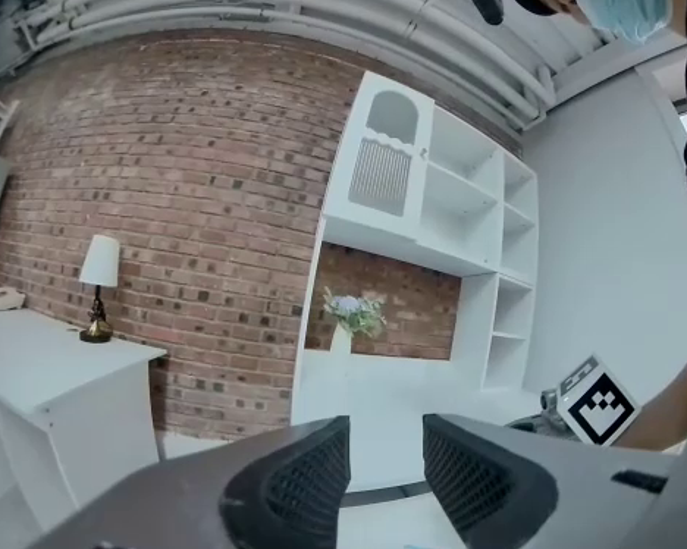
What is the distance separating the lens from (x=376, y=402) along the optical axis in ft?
1.869

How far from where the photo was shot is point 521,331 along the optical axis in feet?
2.698

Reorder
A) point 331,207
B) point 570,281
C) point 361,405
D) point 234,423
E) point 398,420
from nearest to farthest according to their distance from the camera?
point 398,420 < point 361,405 < point 331,207 < point 234,423 < point 570,281

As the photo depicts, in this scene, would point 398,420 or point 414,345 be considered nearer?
point 398,420

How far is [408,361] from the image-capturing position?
892mm

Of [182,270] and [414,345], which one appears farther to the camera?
[414,345]

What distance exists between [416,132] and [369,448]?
977 mm

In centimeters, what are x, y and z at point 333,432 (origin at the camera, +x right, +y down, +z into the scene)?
(-0.7, 7.3, 8.9)

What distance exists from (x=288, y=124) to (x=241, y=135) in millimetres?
220

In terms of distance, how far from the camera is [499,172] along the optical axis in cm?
85.4

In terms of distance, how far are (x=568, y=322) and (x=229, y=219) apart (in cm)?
177.3

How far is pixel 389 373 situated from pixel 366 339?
18.3 centimetres

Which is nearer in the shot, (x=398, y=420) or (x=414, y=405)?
(x=398, y=420)

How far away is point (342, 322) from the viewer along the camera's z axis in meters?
0.761

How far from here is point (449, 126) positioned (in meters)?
0.876

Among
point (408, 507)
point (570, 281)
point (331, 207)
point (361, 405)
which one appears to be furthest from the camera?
point (570, 281)

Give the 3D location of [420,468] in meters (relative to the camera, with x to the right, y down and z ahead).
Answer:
(0.119, 0.331, 0.274)

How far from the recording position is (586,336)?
0.706m

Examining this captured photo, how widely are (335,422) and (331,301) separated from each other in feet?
2.275

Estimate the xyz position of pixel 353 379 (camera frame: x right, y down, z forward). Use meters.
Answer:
(0.026, 0.390, 0.769)

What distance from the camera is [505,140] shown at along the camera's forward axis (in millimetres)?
1331

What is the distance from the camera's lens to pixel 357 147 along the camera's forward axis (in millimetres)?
688

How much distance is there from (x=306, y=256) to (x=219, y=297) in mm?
386
